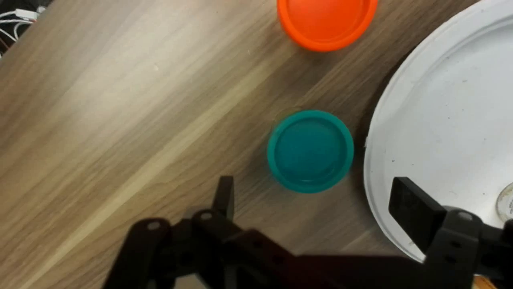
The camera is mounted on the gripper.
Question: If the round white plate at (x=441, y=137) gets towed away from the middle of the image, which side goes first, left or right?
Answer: right

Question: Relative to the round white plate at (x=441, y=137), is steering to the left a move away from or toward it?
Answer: away from

